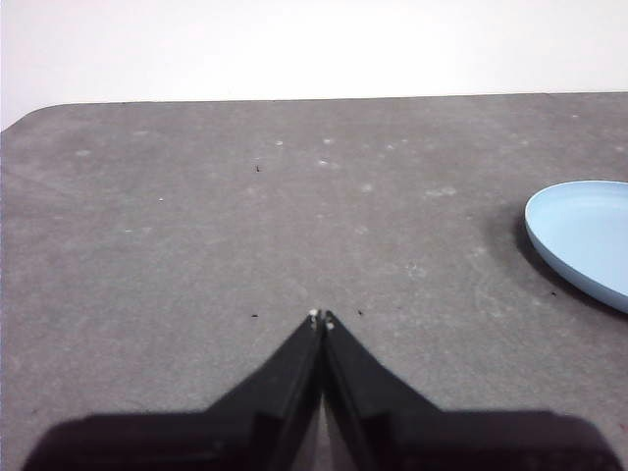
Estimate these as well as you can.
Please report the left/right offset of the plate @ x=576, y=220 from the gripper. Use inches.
Compared with the fingertips, the plate @ x=576, y=220 sits off to the side by 8.9 in to the right.

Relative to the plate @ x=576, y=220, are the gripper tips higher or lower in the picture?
In the picture, the gripper tips appear lower than the plate @ x=576, y=220.

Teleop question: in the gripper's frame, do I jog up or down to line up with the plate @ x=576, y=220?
For pointing at the plate @ x=576, y=220, the required vertical shift in the end effector's frame is down.

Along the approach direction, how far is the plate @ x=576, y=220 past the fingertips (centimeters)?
The along-axis distance from the fingertips to the plate @ x=576, y=220 works out to 27.4 cm.

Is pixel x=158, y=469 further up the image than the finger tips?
No.

